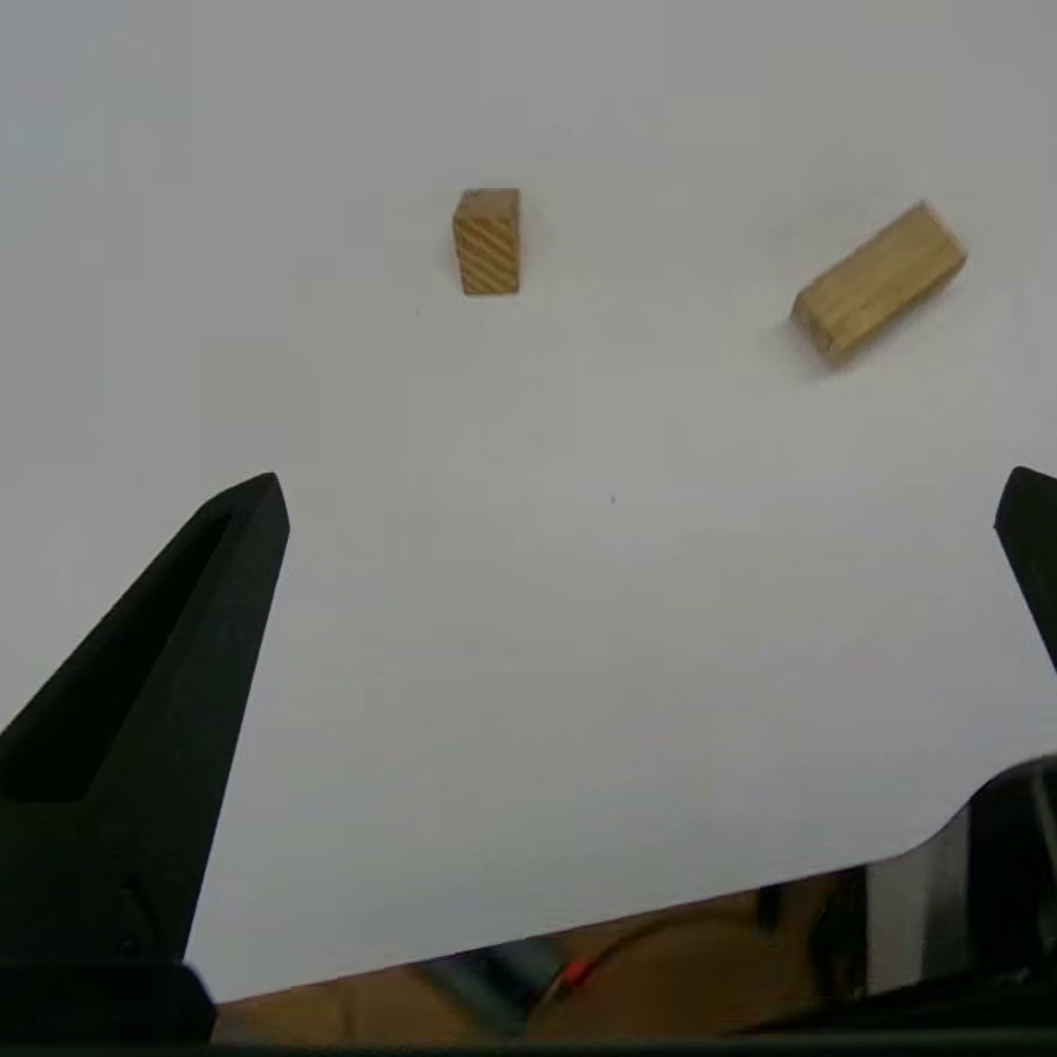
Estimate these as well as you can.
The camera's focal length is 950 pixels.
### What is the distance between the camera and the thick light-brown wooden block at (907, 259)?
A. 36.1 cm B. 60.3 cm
A.

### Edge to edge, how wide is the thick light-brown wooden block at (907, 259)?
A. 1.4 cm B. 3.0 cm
B.

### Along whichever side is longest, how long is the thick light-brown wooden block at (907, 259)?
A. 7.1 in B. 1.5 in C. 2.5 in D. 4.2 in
C.

